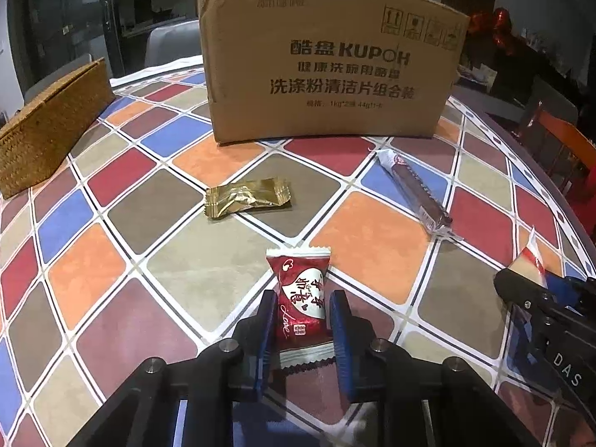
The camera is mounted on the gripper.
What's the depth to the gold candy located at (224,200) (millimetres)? 167 millimetres.
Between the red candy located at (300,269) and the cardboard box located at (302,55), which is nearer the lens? The red candy.
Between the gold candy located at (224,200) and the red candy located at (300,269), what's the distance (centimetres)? 8.1 centimetres.
